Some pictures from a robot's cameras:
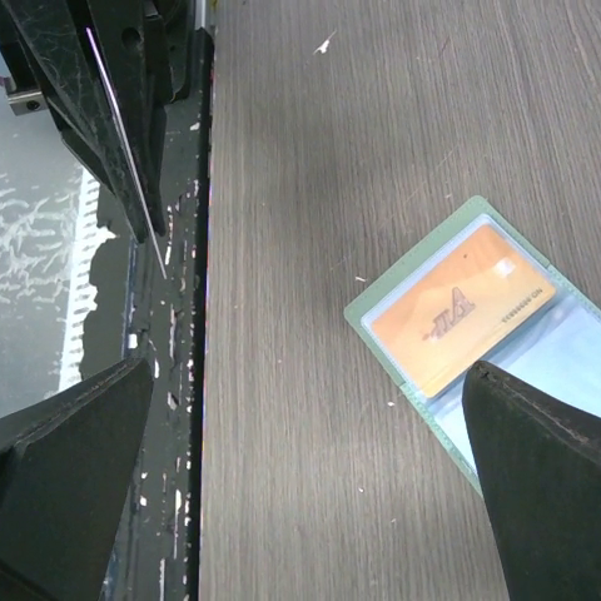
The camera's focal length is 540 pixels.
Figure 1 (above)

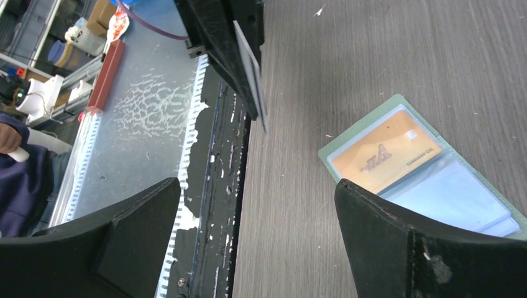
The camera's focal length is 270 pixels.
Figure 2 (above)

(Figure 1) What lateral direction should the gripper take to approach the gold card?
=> right
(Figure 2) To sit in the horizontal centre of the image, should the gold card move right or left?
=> left
